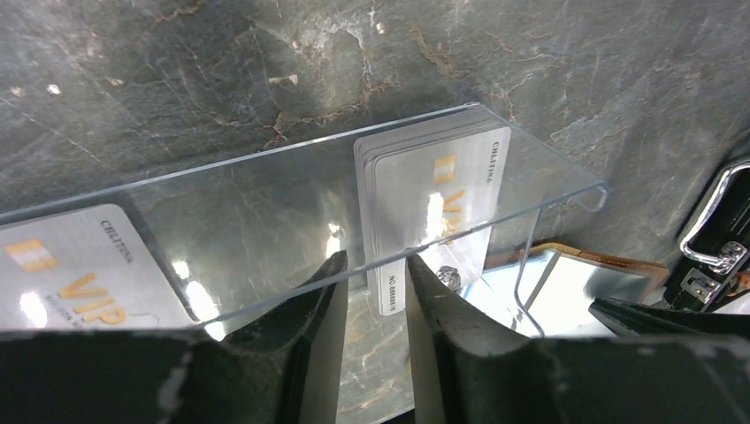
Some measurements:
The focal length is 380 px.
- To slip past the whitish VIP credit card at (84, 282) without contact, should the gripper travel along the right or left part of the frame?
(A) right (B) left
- (A)
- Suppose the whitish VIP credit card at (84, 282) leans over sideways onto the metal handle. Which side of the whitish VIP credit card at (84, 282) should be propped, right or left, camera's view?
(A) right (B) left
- (A)
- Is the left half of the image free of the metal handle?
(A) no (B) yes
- (B)
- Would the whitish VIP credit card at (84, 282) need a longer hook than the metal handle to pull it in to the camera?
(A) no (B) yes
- (A)
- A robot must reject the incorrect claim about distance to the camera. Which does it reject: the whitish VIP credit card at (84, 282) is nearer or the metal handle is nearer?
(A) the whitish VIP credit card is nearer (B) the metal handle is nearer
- (B)
